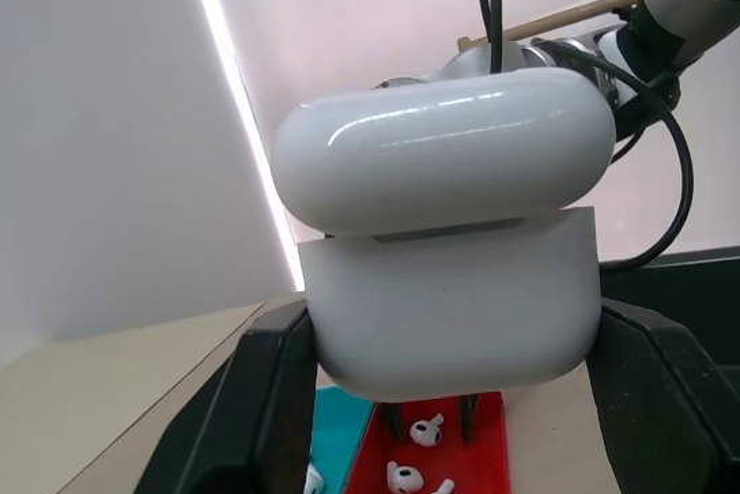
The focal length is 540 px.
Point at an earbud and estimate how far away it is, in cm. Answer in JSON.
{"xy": [404, 478], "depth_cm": 27.8}
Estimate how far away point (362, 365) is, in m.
0.09
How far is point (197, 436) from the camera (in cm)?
6.3
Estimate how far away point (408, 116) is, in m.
0.07
